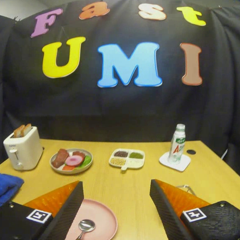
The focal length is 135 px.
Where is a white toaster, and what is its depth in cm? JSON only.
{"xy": [23, 151], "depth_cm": 42.5}
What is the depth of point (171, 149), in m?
0.563
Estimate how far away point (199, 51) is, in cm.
55.8
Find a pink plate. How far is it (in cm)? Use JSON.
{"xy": [103, 223], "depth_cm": 26.0}
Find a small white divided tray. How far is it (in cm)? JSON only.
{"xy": [127, 159], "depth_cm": 58.9}
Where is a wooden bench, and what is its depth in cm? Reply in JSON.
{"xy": [136, 181], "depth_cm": 45.9}
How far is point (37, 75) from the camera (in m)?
0.636
